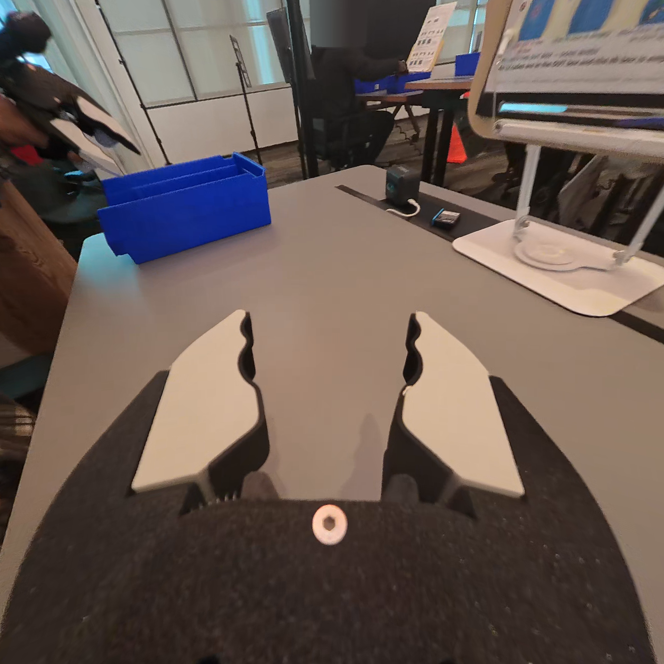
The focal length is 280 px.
Let me know how far beyond the printed board at x=574, y=64 the spot at x=381, y=2 sits along the viewing direction. I need it in centimetres. Answer in a sentence. Answer: How much farther the spot at x=381, y=2 is than the printed board at x=574, y=64 from the camera: 292 centimeters.
Please compute the straight-line distance between the blue box at x=183, y=212 and the bare grey table at x=323, y=251. I need it in centimetres. Reply in plain English. Answer: Straight-line distance, the blue box at x=183, y=212 to the bare grey table at x=323, y=251: 25 centimeters.
i need the depth for the blue box at x=183, y=212
I need it in centimetres. Answer in a sentence. Answer: The blue box at x=183, y=212 is at a depth of 48 centimeters.
please estimate depth for the spot at x=422, y=56
I need it in centimetres. Answer in a sentence. Answer: From the viewpoint of this photo, the spot at x=422, y=56 is 235 centimeters away.
Of the two, the spot at x=66, y=12 and the bare grey table at x=323, y=251, which one is farther back? Answer in a sentence. Answer: Given the spot at x=66, y=12 and the bare grey table at x=323, y=251, the farther one from the lens is the spot at x=66, y=12.
depth of the spot at x=22, y=251
I need it in centimetres. Answer in a sentence. Answer: The depth of the spot at x=22, y=251 is 60 centimeters.
Which of the spot at x=84, y=8 and the spot at x=226, y=15 is at the front, depth-wise? Answer in a sentence. Answer: Comparing the spot at x=84, y=8 and the spot at x=226, y=15, the smaller distance from the camera belongs to the spot at x=84, y=8.
